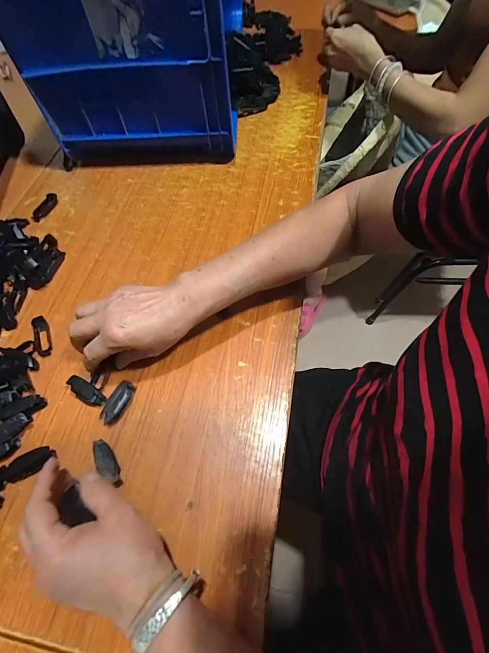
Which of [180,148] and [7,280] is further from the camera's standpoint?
[180,148]

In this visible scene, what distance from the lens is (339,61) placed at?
1.935ft

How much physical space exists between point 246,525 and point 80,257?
16.73 inches

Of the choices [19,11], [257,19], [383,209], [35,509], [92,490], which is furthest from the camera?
[257,19]

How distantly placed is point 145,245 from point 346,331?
2.506ft

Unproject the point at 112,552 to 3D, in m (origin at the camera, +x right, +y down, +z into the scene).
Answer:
(-0.096, 0.164, 0.232)

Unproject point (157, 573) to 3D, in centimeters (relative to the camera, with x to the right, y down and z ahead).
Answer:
(-6.4, 18.2, 23.5)

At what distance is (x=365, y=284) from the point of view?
41.01 inches

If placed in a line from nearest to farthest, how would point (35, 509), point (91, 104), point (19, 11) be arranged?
point (35, 509) → point (19, 11) → point (91, 104)

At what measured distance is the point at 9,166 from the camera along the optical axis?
0.593 meters

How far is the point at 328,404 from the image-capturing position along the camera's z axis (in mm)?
479

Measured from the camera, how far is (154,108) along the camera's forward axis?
1.610 ft

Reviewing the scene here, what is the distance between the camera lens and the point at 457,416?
22.2 centimetres

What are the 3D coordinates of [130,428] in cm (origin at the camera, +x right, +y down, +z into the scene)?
(-12.6, 11.3, 35.3)

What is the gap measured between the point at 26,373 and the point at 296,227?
358mm

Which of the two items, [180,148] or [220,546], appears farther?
[180,148]

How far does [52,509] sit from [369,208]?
400 mm

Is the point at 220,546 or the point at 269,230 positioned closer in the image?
the point at 220,546

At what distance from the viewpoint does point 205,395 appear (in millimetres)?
372

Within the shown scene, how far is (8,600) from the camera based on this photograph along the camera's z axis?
0.933 feet

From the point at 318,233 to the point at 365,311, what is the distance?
79.8cm

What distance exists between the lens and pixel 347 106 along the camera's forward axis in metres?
0.707

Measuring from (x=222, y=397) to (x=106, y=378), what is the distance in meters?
0.142
